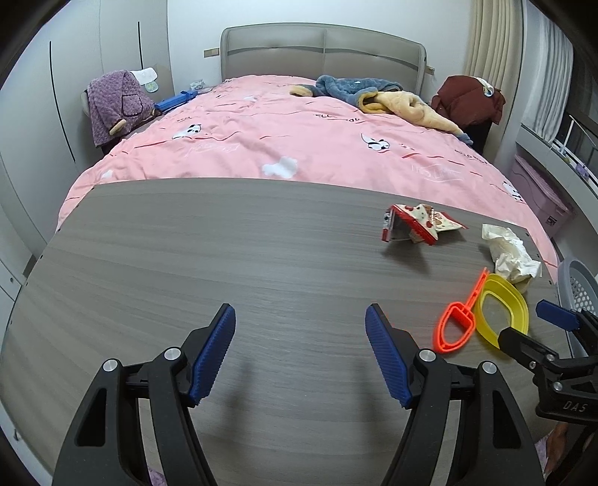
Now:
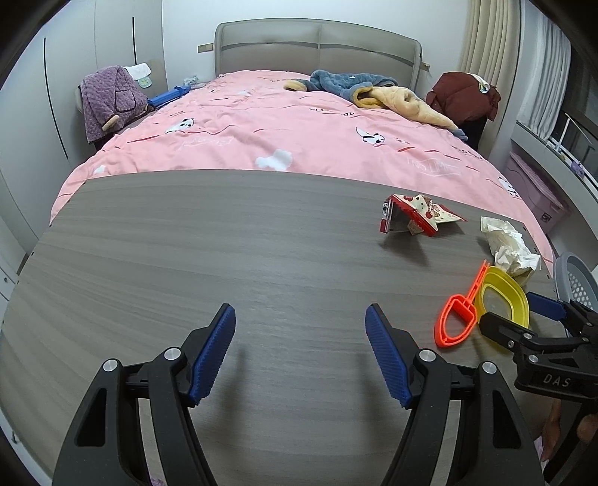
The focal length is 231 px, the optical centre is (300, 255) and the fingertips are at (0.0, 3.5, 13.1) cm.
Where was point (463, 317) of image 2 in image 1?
[461, 323]
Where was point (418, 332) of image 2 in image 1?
[417, 337]
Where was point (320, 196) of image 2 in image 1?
[323, 205]
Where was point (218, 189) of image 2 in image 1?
[224, 197]
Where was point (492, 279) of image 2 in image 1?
[492, 286]
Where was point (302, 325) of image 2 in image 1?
[303, 330]
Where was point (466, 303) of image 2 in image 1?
[464, 310]
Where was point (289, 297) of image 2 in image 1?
[290, 303]
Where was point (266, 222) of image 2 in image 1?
[270, 230]
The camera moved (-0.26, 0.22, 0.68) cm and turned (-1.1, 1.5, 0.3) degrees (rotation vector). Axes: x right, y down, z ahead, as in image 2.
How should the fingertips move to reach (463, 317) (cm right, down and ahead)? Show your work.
In image 1: (461, 323)
Lens distortion: noticeable, but triangulation still works here
With the camera's turn undone = (461, 323) rotated by (1.1, -1.5, -0.3) degrees = (452, 316)
Parallax in x = 452 - 463 = -11 px
Pixels from centre = 452 - 300 = 152 px
Depth = (focal length · move right - pixels from centre · move ahead) / parallax = (231 · (-0.26) - 152 · 0.68) / (-11) = (-60.06 - 103.36) / (-11) = -163.42 / (-11) = 14.9 cm
Right of the camera ≈ 13.4 cm
Down from the camera ≈ 5.0 cm
From the fingertips = (right, down, depth) - fingertips = (13.4, 5.0, 14.9) - (0.0, 3.5, 13.1) = (13.4, 1.5, 1.8) cm
Is that point where the fingertips would close? no
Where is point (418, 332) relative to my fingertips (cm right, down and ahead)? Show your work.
In image 1: (417, 337)
Lens distortion: too large to triangulate
Depth ≈ 14.5 cm
Right of the camera ≈ 8.6 cm
Down from the camera ≈ 5.6 cm
From the fingertips = (right, down, depth) - fingertips = (8.6, 5.6, 14.5) - (0.0, 3.5, 13.1) = (8.6, 2.1, 1.4) cm
Is that point where the fingertips would close? no
